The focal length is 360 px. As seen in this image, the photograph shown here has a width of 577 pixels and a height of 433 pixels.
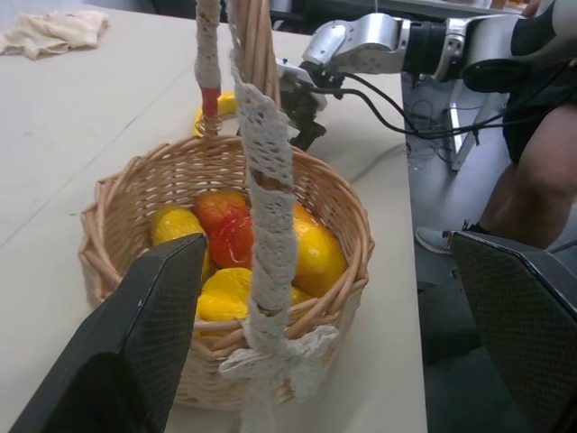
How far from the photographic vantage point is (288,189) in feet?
0.394

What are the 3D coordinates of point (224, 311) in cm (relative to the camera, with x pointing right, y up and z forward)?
(-4.0, -6.4, 24.5)

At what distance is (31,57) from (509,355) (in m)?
0.837

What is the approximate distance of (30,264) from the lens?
1.041 feet

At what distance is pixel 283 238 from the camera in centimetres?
12.7

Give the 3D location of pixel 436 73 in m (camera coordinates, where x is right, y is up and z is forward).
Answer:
(0.173, 0.164, 0.396)

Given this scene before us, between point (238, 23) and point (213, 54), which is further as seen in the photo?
point (213, 54)

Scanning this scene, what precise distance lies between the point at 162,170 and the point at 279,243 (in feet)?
0.654

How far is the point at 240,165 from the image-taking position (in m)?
0.325

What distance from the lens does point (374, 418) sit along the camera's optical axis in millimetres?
249

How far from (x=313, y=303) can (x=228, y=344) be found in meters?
0.046

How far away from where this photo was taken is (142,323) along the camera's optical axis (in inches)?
2.44

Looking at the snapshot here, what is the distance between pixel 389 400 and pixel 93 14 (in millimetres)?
885

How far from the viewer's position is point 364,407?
0.254 meters

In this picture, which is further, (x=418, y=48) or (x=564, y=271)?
(x=418, y=48)

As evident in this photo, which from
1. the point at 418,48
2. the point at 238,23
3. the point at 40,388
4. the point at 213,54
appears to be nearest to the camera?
the point at 40,388

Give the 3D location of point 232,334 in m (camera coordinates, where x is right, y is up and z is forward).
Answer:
(-0.023, -0.052, 0.160)

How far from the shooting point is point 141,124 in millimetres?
503

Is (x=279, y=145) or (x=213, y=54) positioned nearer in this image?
(x=279, y=145)

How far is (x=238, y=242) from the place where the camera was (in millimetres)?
265

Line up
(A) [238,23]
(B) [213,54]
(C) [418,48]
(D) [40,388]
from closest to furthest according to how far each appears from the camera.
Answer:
(D) [40,388], (A) [238,23], (B) [213,54], (C) [418,48]

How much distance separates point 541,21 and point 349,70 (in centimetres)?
18.8

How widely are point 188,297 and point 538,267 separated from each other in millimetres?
77
